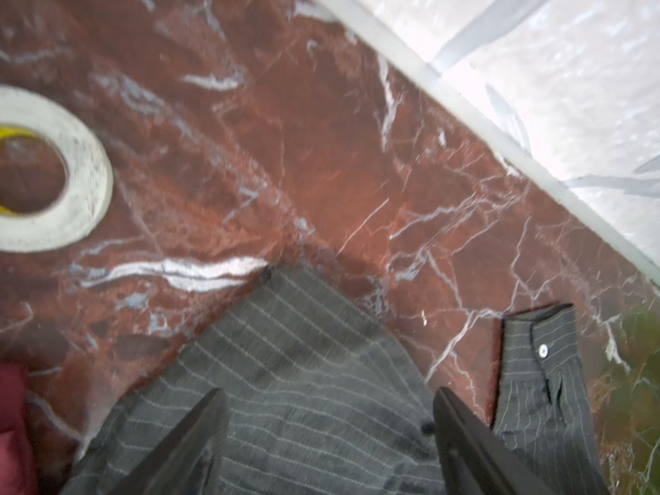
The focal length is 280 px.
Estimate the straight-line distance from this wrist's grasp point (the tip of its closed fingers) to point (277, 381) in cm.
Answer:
11.1

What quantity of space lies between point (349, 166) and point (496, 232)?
0.516ft

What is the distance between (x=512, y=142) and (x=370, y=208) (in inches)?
6.87

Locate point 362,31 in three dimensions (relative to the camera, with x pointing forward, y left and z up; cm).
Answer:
(20.6, -2.4, 15.1)

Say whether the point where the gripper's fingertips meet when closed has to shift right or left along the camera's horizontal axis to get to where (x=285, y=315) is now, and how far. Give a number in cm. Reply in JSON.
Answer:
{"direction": "left", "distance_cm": 3.0}

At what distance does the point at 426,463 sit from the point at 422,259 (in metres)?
0.163

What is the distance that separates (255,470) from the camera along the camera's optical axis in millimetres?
188

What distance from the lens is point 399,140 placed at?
219 millimetres

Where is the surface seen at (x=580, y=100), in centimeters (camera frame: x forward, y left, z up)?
(22.3, -20.3, 11.1)

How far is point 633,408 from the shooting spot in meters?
0.350

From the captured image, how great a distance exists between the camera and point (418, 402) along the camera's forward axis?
23.4cm

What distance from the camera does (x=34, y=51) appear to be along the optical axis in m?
0.143

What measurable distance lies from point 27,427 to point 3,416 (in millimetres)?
26

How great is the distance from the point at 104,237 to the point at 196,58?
113 mm

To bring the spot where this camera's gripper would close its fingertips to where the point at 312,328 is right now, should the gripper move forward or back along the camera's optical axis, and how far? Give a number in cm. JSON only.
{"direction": "forward", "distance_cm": 10.6}

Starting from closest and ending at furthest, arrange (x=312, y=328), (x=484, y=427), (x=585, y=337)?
1. (x=484, y=427)
2. (x=312, y=328)
3. (x=585, y=337)

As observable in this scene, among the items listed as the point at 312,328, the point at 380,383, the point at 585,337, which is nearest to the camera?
the point at 312,328

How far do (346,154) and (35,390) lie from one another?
0.734 ft

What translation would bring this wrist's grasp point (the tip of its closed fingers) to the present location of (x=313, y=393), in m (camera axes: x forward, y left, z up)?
(0.108, 0.012, -0.049)

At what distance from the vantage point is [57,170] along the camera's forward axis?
14.8 centimetres

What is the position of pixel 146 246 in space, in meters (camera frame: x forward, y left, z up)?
(0.163, 0.108, 0.001)

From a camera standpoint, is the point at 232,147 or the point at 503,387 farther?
the point at 503,387

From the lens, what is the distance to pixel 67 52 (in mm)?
148

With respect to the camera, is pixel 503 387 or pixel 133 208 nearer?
pixel 133 208

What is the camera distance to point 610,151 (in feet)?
0.837

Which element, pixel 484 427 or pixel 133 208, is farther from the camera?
pixel 133 208

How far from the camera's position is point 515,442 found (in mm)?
278
